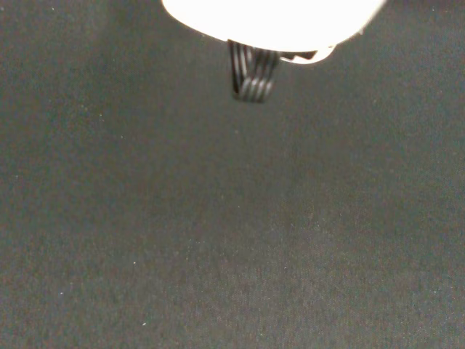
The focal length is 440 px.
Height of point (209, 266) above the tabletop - 0 millimeters.
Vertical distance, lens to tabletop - 226 millimeters.
